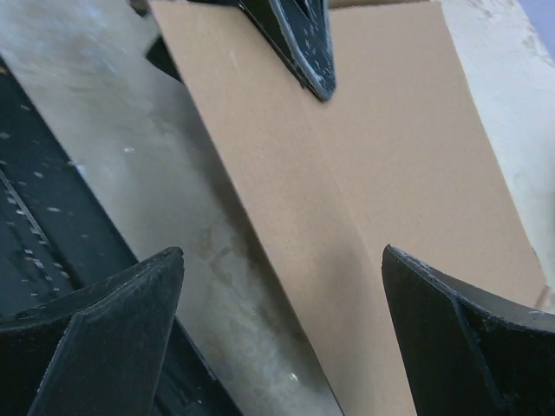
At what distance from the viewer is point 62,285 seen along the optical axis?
0.22 metres

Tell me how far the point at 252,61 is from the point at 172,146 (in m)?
0.15

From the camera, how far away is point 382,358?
0.529 ft

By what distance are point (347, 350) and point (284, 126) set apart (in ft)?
0.34

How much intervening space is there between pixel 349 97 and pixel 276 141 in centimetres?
5.8

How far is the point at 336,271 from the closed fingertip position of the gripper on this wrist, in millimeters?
27

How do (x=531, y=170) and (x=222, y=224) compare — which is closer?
(x=222, y=224)

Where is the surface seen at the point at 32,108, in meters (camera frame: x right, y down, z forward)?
(-0.176, -0.073, 0.235)

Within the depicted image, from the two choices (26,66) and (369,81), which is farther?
(26,66)

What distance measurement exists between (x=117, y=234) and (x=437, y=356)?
0.22 m

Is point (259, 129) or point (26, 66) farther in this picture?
point (26, 66)

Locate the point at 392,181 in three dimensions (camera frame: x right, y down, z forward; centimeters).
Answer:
(6.0, -1.8, 19.1)

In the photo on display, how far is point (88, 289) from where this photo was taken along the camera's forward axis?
3.76 inches

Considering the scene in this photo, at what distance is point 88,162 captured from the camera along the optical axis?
0.24m

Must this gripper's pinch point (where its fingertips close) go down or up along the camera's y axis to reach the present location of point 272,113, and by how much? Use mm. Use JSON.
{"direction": "up", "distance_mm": 60}

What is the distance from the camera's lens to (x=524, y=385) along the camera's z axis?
0.203ft

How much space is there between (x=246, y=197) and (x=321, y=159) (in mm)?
46

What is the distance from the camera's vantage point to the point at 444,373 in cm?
9.1

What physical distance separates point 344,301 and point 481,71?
464 millimetres

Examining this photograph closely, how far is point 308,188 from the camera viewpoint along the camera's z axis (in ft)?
0.50

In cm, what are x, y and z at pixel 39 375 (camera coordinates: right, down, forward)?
(-4.5, 3.0, 6.2)

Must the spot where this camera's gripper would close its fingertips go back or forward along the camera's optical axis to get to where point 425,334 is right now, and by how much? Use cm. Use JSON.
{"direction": "back", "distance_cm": 4.7}

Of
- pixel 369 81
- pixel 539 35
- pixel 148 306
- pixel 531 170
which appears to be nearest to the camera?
pixel 148 306

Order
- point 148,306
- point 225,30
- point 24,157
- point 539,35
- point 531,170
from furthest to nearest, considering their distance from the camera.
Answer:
point 539,35
point 531,170
point 24,157
point 225,30
point 148,306

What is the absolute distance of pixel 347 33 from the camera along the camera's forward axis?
183mm

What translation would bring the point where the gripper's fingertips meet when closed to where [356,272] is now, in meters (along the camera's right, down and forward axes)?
(0.036, 0.011, 0.014)

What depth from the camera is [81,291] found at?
9.3 cm
